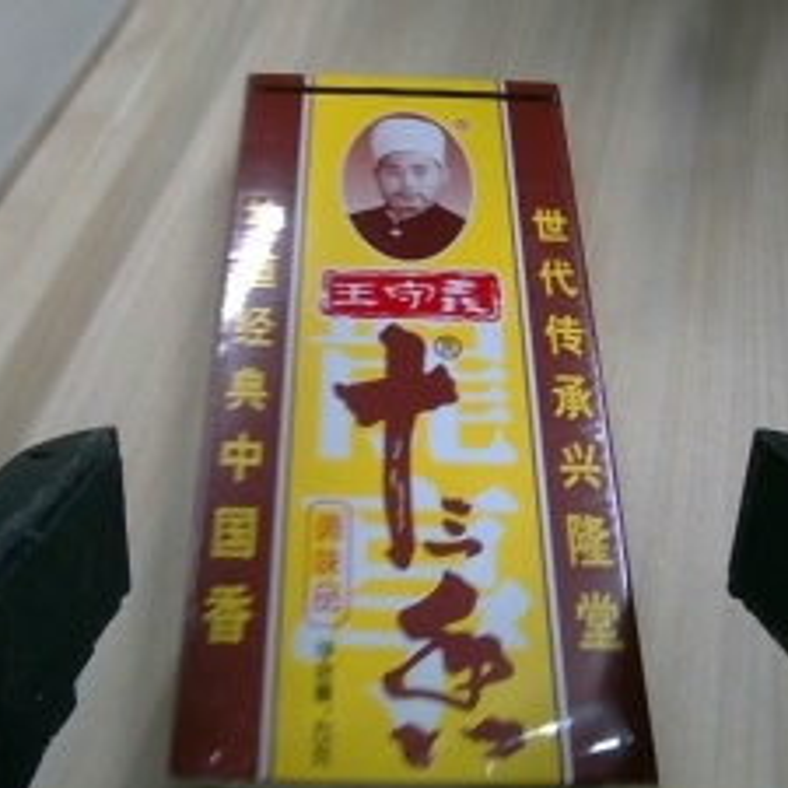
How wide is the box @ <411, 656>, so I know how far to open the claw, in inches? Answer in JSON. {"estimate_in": 2.2}
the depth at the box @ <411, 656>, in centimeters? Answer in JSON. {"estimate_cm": 9.5}
